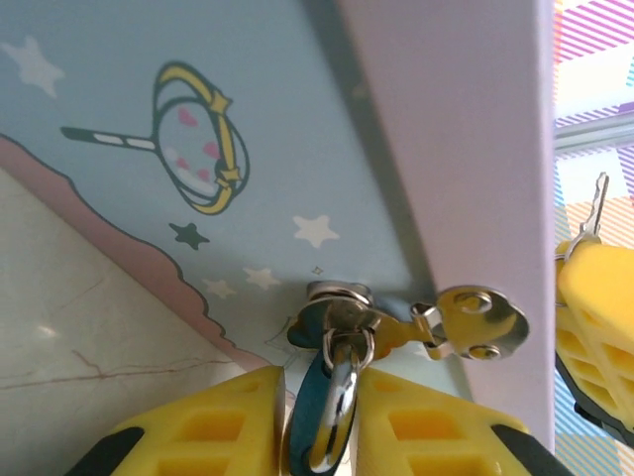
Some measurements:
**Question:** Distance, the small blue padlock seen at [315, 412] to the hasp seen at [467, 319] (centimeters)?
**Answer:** Just about 3.2 cm.

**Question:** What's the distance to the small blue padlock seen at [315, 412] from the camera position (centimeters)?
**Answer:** 7.1 cm.

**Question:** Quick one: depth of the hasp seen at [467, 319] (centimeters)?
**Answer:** Depth: 5.9 cm.

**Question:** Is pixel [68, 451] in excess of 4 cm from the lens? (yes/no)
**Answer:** Yes.

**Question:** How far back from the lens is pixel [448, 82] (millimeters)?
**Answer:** I'd estimate 35 mm.

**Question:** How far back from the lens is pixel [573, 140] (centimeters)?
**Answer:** Looks like 66.4 cm.

